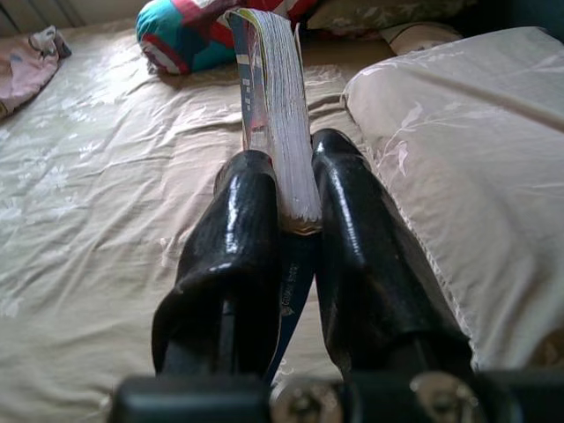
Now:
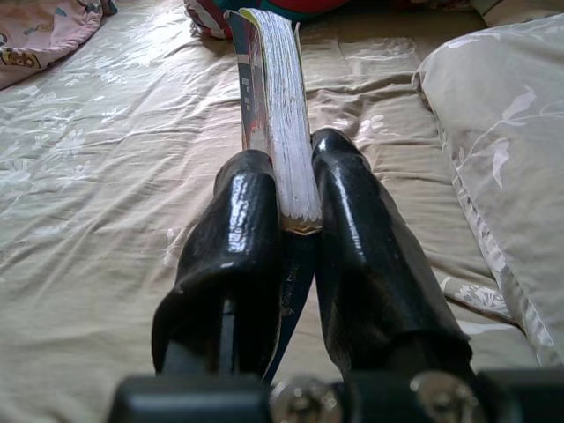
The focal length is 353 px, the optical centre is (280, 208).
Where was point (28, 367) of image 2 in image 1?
[65, 359]
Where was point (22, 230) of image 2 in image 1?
[29, 257]
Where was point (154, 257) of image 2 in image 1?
[153, 262]
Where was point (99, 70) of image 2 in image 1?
[66, 110]
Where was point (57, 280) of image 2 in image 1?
[72, 291]
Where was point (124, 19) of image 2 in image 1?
[80, 61]
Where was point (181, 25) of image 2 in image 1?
[136, 63]
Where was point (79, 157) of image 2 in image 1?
[66, 190]
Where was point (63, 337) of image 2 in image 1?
[89, 333]
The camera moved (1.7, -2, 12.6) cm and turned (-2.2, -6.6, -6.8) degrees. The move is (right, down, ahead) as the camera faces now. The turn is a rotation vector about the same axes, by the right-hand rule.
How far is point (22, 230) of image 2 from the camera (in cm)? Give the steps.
Match in image 1: (29, 257)
Lens distortion: small
Without the rotation = (29, 257) rotated by (2.2, 6.6, 6.8) degrees = (83, 215)
Shift in x = 83 - 22 = 61 px
Pixels from centre = 83 - 280 = -197 px
Depth = (focal length * move right - pixels from centre * move ahead) / shift = (353 * 1.7 - (-197) * 12.6) / 61 = (600.1 - (-2482.2)) / 61 = 3082.3 / 61 = 50.5 cm
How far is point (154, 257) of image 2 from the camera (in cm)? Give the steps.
Match in image 1: (153, 262)
Lens distortion: small
Without the rotation = (153, 262) rotated by (2.2, 6.6, 6.8) degrees = (193, 234)
Shift in x = 193 - 154 = 39 px
Pixels from centre = 193 - 280 = -87 px
Depth = (focal length * move right - pixels from centre * move ahead) / shift = (353 * 1.7 - (-87) * 12.6) / 39 = (600.1 - (-1096.2)) / 39 = 1696.3 / 39 = 43.5 cm
